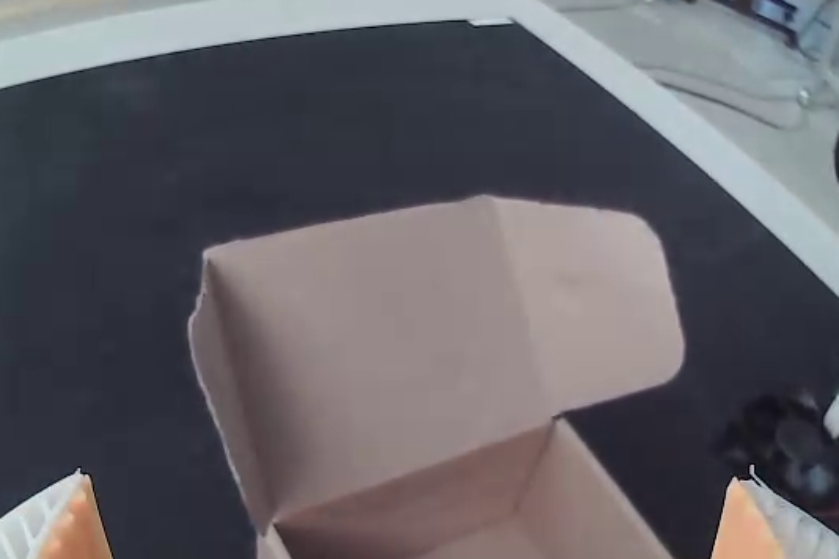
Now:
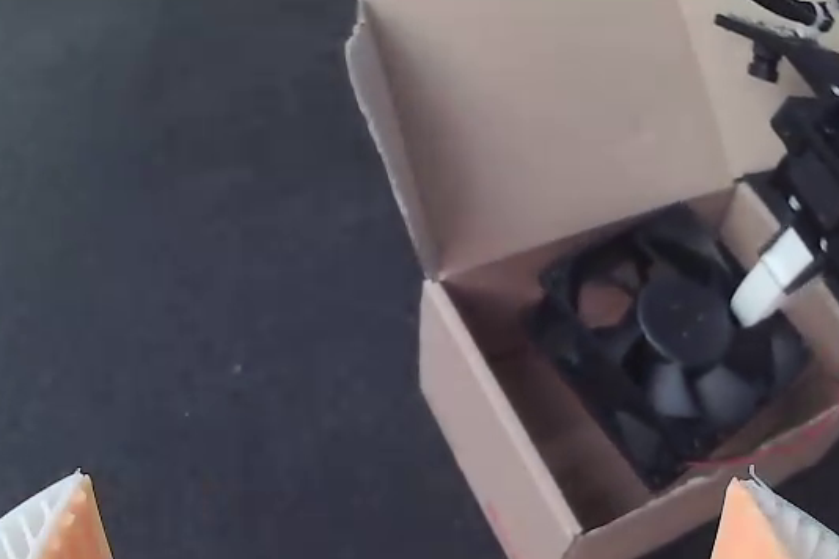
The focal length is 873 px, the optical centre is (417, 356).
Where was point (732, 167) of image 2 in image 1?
[552, 405]
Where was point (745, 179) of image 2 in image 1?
[563, 416]
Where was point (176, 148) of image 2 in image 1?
[40, 367]
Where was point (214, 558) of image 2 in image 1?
out of view
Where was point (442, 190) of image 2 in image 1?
[276, 441]
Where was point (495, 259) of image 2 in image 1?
[325, 504]
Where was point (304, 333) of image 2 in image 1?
[155, 556]
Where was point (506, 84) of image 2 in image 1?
[338, 339]
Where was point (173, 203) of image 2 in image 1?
[37, 422]
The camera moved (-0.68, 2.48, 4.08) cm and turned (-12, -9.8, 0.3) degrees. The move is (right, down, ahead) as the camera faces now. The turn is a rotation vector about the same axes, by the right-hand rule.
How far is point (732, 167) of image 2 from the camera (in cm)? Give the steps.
Match in image 1: (552, 405)
Lens distortion: too large to triangulate
Estimated depth: about 39.3 cm
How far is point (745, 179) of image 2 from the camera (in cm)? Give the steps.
Match in image 1: (563, 416)
Lens distortion: too large to triangulate
Estimated depth: about 40.2 cm
